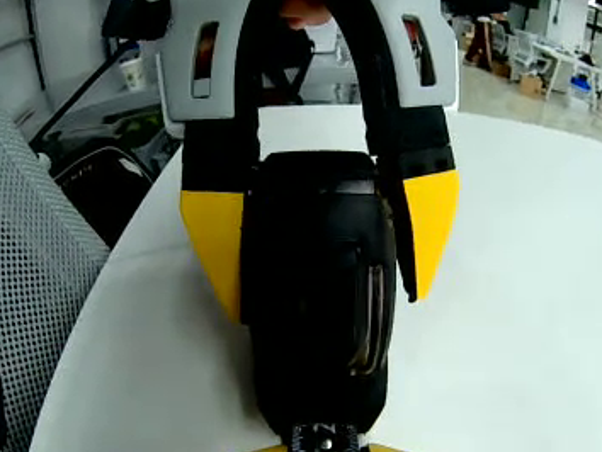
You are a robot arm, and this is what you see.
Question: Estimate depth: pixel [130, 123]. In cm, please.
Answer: 147.9 cm.

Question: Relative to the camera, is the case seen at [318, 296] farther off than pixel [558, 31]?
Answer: No.

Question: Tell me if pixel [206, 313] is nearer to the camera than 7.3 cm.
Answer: No.

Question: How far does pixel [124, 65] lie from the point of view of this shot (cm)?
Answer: 94.1 cm.

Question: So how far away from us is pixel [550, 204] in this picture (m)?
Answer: 0.249 m.

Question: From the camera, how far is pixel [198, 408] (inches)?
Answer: 5.2 in.

